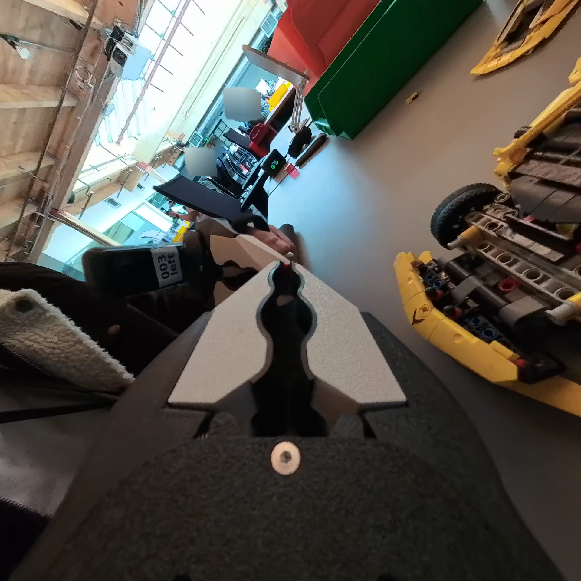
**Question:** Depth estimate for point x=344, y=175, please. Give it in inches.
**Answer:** 16.3 in

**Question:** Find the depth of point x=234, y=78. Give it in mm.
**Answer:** 4960 mm

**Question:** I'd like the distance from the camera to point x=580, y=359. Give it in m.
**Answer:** 0.106 m

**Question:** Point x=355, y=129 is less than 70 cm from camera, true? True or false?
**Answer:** True

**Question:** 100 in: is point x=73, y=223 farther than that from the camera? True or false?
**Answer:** True

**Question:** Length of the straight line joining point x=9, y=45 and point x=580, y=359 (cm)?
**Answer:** 546.3 cm

